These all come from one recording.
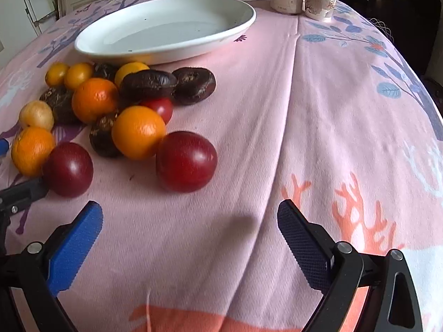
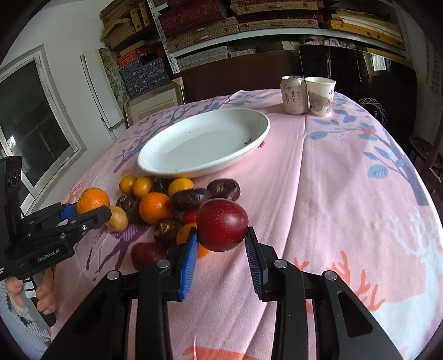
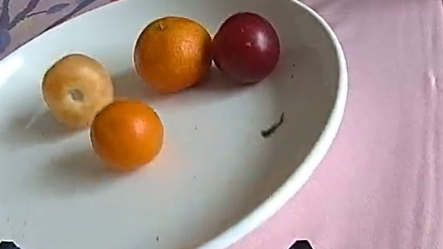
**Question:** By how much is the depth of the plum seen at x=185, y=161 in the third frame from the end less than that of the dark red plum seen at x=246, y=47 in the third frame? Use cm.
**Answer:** 14.6 centimetres

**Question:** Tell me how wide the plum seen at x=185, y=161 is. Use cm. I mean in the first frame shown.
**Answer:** 3.6 centimetres

